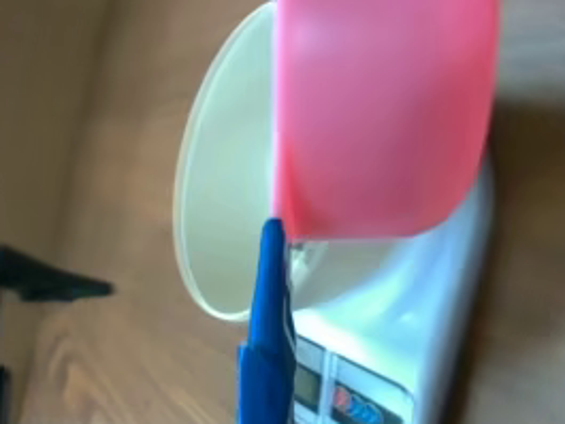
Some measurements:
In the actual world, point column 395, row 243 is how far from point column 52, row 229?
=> Approximately 848 mm.
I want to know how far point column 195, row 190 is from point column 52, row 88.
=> The distance is about 702 mm.
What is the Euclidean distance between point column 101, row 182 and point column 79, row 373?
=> They're about 256 mm apart.
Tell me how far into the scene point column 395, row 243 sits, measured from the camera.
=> Roughly 335 mm from the viewpoint.
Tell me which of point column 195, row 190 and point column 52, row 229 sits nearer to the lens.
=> Point column 195, row 190 sits closer.
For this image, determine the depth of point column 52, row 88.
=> I'd estimate 1042 mm.
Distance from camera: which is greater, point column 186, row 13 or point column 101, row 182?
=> My answer is point column 101, row 182.
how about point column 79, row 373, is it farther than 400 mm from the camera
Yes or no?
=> yes
